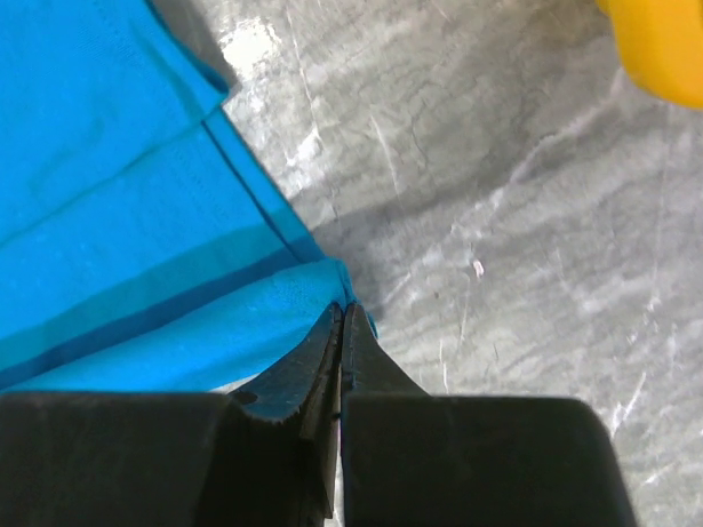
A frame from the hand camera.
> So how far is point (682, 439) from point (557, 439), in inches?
It's about 10.3 in.
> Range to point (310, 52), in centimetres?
Close to 14.8 cm.
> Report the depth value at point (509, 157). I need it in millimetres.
Depth: 160 mm.
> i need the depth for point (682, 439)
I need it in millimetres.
Point (682, 439) sits about 226 mm away.
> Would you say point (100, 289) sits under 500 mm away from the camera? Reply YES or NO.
YES.
